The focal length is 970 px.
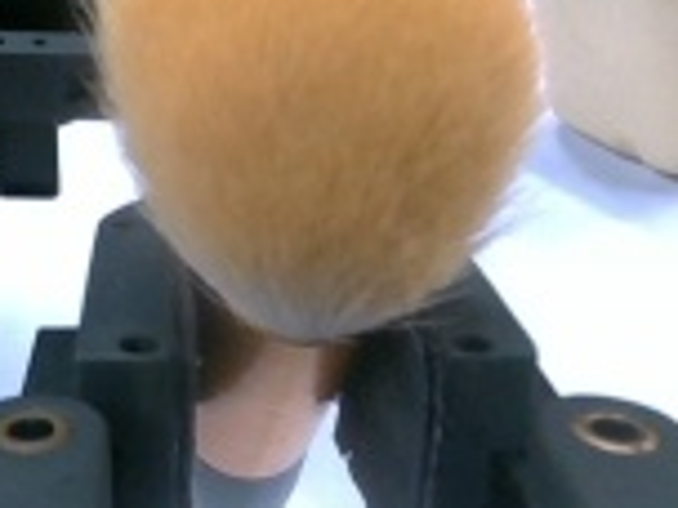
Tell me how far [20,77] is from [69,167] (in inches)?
9.93

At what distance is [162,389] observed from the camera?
0.074m

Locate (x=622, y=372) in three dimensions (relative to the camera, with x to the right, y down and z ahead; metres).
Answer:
(0.079, 0.033, 0.295)

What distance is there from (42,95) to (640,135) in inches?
8.37

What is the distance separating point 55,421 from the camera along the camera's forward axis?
70 millimetres

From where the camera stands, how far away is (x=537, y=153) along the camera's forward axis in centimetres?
38.9

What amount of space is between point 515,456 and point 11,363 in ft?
1.049

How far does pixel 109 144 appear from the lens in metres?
0.487

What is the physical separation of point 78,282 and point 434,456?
0.337 meters

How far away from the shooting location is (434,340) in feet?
0.259

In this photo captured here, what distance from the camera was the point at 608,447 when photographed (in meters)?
0.075

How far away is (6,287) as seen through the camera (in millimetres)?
407

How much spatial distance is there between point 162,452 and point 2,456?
0.045ft

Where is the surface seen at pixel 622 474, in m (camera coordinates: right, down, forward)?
(0.019, 0.015, 0.071)

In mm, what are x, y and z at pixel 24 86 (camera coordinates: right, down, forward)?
(-78, -42, 231)

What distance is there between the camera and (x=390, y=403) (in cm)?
8.6

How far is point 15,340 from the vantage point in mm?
375
